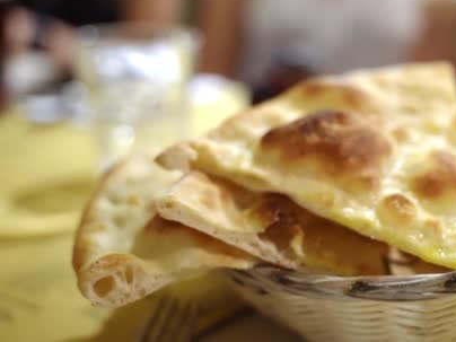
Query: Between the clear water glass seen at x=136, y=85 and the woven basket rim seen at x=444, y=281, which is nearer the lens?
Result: The woven basket rim.
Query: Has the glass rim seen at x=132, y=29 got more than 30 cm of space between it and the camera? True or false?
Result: True.
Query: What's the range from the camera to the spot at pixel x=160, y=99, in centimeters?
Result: 72.2 cm.
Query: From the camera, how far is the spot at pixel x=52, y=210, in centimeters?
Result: 63.5 cm.
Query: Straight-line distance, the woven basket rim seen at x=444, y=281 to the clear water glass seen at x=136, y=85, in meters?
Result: 0.341 m.
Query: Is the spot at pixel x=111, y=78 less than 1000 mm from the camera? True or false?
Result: True.
